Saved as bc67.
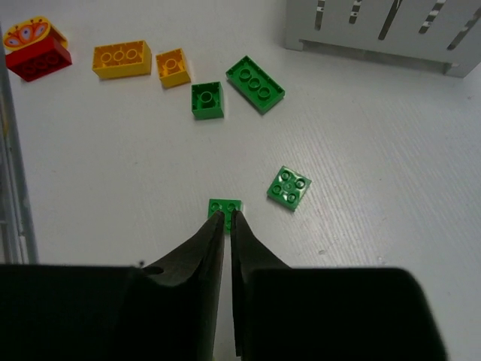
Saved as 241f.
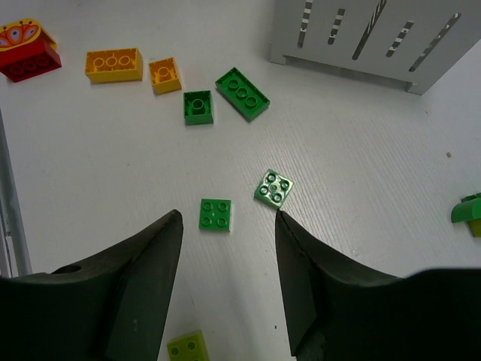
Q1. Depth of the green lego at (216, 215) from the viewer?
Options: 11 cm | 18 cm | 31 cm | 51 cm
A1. 31 cm

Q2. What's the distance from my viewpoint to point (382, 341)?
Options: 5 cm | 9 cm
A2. 5 cm

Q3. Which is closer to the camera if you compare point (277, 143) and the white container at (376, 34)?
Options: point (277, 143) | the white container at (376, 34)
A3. the white container at (376, 34)

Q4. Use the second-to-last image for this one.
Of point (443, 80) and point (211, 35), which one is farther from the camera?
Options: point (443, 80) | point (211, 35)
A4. point (211, 35)

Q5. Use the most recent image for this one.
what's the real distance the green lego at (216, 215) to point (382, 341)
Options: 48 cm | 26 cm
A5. 26 cm

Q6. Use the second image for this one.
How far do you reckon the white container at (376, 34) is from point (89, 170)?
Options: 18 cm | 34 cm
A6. 34 cm

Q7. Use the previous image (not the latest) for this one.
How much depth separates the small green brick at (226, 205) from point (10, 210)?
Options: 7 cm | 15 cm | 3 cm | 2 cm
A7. 7 cm

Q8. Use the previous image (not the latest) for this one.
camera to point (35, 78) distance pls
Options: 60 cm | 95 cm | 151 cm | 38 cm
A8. 38 cm

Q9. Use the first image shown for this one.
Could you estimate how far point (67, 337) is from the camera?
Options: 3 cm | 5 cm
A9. 3 cm

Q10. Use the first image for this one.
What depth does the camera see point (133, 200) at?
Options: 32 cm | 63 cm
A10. 32 cm

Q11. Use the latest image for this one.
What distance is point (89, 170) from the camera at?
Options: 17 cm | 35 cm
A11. 35 cm

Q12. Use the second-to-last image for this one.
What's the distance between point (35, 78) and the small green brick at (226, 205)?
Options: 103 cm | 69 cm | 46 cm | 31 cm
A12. 31 cm

